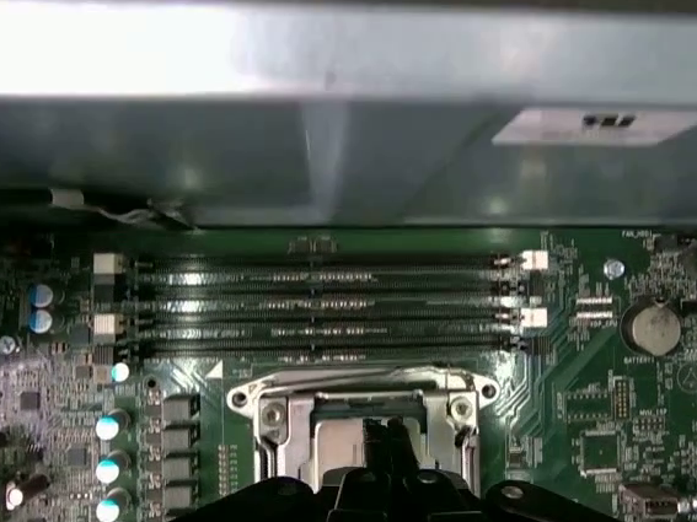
Where along the depth axis is pixel (455, 155), counting from the camera? Tell me briefly. -> Somewhere near 10 cm.
Is pixel (393, 63) set back farther from the camera than pixel (405, 163)? -> no
Say which is more distant from the camera: pixel (75, 372) or pixel (172, 50). Tell me briefly. -> Pixel (75, 372), it's more distant.
Checking: how far is pixel (334, 245) from my camera right now? Tell me briefly. -> Maybe 19 cm.
Between pixel (393, 63) and pixel (251, 221), how far is it? Tell me briefly. -> Roughly 15 cm.
What is the depth value of pixel (251, 221)? Tell me briefly. -> It's about 18 cm away.
Calculate the distance from pixel (75, 372) to pixel (405, 163). Tell me briefly. -> Best guess: 15 cm.
